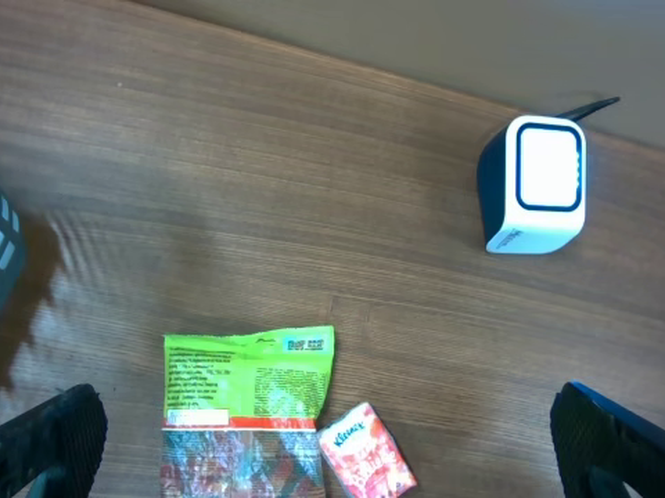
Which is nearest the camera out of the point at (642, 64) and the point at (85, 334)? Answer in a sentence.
Comparing the point at (642, 64) with the point at (85, 334), the nearer to the camera is the point at (85, 334).
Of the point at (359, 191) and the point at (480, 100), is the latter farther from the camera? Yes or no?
Yes
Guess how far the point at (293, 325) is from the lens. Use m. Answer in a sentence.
The point at (293, 325) lies at roughly 0.411 m from the camera.
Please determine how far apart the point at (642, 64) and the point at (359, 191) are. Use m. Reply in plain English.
Straight-line distance, the point at (642, 64) to the point at (359, 191): 0.323 m.
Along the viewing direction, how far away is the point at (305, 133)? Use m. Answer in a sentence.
As far as I can tell, the point at (305, 133) is 0.483 m from the camera.
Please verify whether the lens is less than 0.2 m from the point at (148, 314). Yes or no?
No
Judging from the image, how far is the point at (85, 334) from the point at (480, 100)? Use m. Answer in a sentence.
A straight line from the point at (85, 334) to the point at (480, 100) would be 0.494 m long.
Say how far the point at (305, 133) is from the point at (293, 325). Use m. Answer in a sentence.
The straight-line distance between the point at (305, 133) and the point at (293, 325) is 0.208 m.
